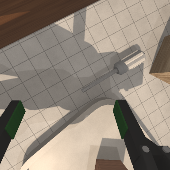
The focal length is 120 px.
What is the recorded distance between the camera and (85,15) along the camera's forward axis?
0.151 m

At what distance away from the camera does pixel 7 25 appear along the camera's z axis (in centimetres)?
36.6

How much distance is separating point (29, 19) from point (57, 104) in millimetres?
400

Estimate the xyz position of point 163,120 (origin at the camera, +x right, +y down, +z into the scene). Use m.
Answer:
(0.118, 0.053, 0.185)

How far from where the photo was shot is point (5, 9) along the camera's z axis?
0.991 feet

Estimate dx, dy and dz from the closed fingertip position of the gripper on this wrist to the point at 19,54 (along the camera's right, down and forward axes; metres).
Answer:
(-0.061, -0.062, 0.002)

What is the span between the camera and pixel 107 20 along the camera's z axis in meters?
0.158

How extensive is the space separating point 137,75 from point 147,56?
0.101ft

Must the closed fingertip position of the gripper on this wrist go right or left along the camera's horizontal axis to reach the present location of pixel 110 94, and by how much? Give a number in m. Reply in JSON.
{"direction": "right", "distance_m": 0.054}

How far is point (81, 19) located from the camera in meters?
0.150

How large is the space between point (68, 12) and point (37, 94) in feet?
1.666

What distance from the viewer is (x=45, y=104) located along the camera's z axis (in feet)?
0.472

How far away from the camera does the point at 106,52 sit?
0.160 meters

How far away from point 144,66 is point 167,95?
0.059m

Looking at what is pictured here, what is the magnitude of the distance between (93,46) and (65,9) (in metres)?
0.426

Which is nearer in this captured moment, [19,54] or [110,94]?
[19,54]

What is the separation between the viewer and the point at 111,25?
16.0 centimetres

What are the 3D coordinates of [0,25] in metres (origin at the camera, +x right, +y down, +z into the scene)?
(-0.272, -0.190, 0.350)

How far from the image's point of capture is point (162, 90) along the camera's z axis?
18.3cm

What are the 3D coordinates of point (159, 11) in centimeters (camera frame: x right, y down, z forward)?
(10.7, -10.6, 17.6)

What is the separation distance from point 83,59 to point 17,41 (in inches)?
3.28
